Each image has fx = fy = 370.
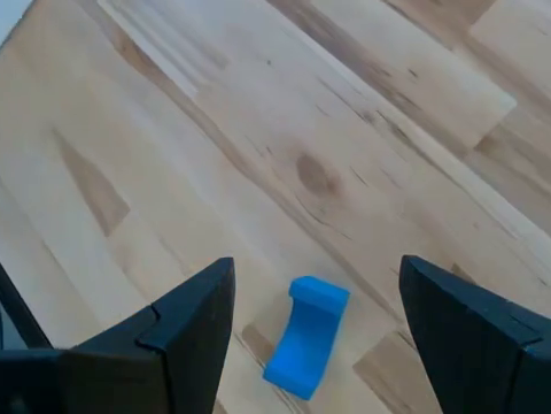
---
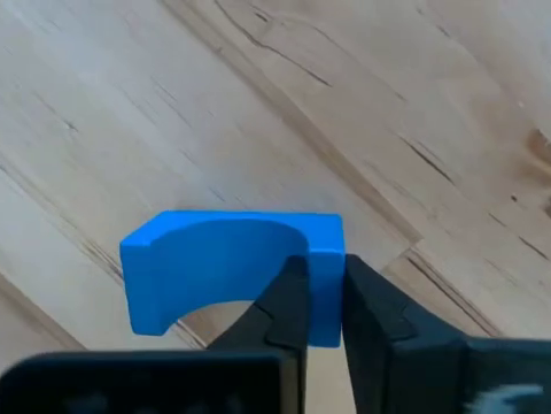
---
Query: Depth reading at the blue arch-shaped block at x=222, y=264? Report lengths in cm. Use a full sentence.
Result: Seen from the camera, the blue arch-shaped block at x=222, y=264 lies at a depth of 12.3 centimetres.
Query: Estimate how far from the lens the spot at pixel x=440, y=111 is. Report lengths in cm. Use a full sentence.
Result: The distance from the camera to the spot at pixel x=440, y=111 comes out to 10.5 centimetres.
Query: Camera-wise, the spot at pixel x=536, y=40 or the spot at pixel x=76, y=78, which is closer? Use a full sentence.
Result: Depth-wise, of the spot at pixel x=536, y=40 and the spot at pixel x=76, y=78, the nearer is the spot at pixel x=536, y=40.
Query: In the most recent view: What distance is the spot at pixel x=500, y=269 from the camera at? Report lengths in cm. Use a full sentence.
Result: Looking through the camera, the spot at pixel x=500, y=269 is about 11.6 centimetres away.
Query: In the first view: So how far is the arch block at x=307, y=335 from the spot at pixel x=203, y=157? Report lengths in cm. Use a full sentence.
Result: The 3D distance between the arch block at x=307, y=335 and the spot at pixel x=203, y=157 comes to 14.3 centimetres.
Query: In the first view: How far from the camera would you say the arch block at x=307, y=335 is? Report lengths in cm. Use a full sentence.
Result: Measured from the camera, the arch block at x=307, y=335 is 22.5 centimetres away.
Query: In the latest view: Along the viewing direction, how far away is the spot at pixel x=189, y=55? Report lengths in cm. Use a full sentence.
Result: Along the camera's viewing axis, the spot at pixel x=189, y=55 is 11.3 centimetres out.
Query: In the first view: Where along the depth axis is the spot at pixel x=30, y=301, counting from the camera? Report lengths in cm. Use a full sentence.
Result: The spot at pixel x=30, y=301 has a depth from the camera of 32.3 centimetres.
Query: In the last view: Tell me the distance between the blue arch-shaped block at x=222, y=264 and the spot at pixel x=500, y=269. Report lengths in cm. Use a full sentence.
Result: The distance separating the blue arch-shaped block at x=222, y=264 and the spot at pixel x=500, y=269 is roughly 8.9 centimetres.
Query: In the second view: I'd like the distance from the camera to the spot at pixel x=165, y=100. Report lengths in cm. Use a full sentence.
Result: The spot at pixel x=165, y=100 appears at a camera distance of 11.9 centimetres.
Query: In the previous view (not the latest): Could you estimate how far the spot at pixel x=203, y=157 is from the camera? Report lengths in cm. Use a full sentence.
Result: The camera is separated from the spot at pixel x=203, y=157 by 27.3 centimetres.
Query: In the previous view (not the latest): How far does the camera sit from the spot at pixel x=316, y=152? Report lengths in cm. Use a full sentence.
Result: The distance from the camera to the spot at pixel x=316, y=152 comes out to 24.3 centimetres.
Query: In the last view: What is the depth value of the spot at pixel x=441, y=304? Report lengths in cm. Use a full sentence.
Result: The depth of the spot at pixel x=441, y=304 is 12.2 centimetres.
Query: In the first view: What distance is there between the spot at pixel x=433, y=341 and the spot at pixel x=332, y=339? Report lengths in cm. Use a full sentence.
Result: The vector from the spot at pixel x=433, y=341 to the spot at pixel x=332, y=339 has a length of 14.5 centimetres.
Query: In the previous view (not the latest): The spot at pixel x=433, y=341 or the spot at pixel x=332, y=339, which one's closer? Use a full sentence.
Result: The nearer to the camera, of the spot at pixel x=332, y=339 and the spot at pixel x=433, y=341, is the spot at pixel x=433, y=341.
